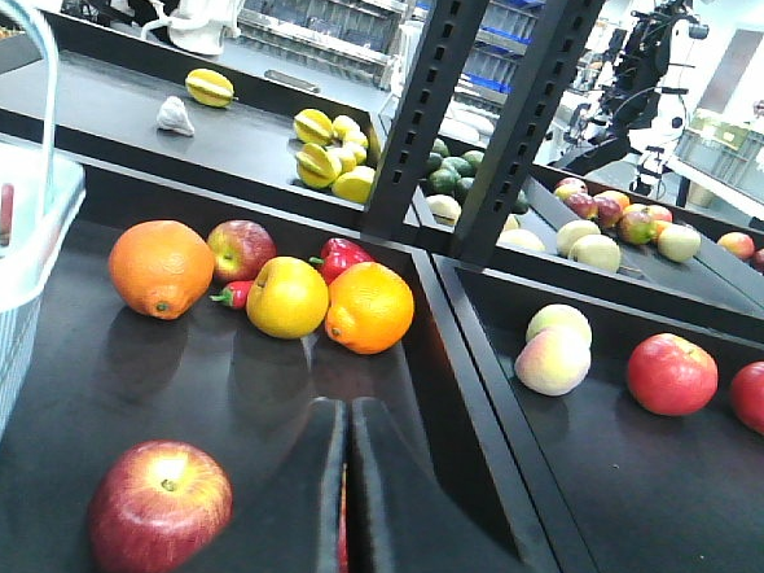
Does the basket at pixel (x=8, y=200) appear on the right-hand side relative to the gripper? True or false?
False
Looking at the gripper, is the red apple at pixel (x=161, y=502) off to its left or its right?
Should be left.
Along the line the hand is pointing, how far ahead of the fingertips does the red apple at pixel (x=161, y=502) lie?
18.0 centimetres forward.
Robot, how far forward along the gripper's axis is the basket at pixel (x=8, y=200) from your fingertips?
Looks like 33.5 centimetres.
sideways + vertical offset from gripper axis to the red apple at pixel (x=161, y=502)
Move the gripper 9.9 centimetres left and 15.4 centimetres down.
